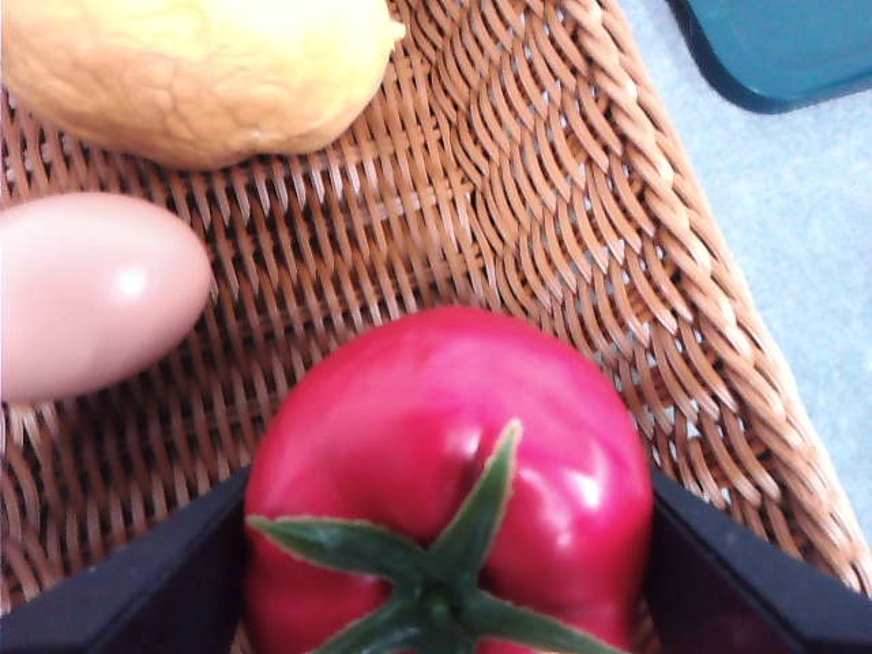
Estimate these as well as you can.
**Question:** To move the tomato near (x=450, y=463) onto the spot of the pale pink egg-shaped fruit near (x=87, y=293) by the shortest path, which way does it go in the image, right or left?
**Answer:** left

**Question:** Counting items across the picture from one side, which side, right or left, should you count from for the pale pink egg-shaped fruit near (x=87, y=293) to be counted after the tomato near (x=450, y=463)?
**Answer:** right

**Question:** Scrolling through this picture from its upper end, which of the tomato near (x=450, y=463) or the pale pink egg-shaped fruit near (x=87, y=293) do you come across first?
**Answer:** the pale pink egg-shaped fruit

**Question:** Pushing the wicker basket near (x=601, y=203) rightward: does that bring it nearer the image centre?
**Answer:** no

